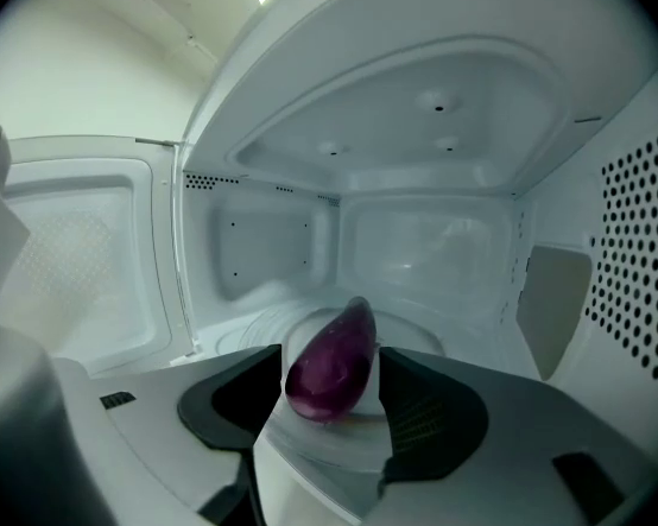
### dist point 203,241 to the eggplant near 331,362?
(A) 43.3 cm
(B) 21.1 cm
B

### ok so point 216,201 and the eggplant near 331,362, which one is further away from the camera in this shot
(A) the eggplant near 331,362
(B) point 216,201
B

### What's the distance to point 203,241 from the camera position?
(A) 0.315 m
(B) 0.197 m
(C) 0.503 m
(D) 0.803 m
B

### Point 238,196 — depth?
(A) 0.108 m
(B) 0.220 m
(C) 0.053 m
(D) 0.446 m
B

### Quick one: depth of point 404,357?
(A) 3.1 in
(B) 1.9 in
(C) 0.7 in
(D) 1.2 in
A

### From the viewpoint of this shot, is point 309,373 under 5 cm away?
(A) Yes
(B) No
B

